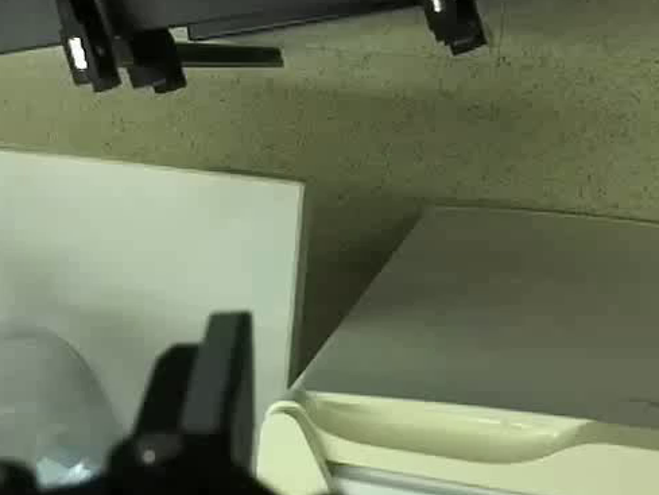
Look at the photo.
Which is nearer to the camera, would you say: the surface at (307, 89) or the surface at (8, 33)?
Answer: surface at (8, 33)
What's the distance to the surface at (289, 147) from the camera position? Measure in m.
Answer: 1.50
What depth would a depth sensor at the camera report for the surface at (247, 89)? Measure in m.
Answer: 1.50
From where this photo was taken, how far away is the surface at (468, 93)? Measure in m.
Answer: 1.42
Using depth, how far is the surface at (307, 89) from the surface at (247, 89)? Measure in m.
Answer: 0.09
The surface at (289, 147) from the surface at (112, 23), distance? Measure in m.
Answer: 0.89
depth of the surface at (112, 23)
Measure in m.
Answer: 0.61
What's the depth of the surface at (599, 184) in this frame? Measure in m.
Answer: 1.40
